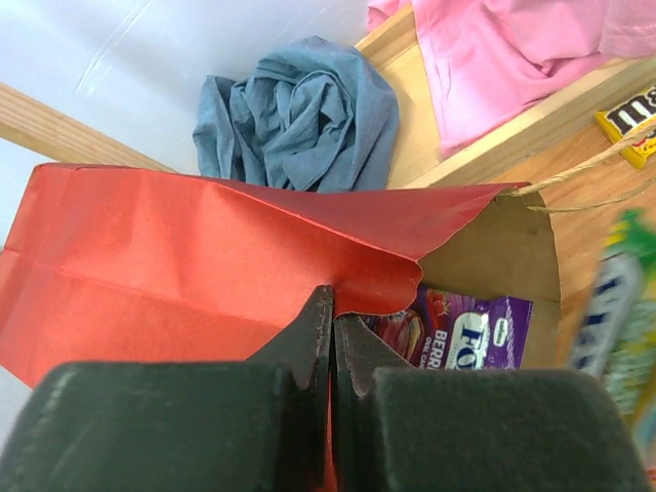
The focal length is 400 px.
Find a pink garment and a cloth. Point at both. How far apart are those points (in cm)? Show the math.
Pink garment: pixel (497, 55), depth ≈ 42.1 cm
Cloth: pixel (311, 125), depth ≈ 44.7 cm
Difference across the image ≈ 21.0 cm
Depth difference = 44.7 − 42.1 = 2.6 cm
Distance = √(difference across the image² + depth difference²) = √(21.0² + 2.6²) = 21.2 cm
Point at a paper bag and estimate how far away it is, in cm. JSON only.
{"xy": [128, 263], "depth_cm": 17.9}
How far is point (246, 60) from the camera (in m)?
0.53
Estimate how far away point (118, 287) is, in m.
0.18
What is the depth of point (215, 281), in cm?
15.9
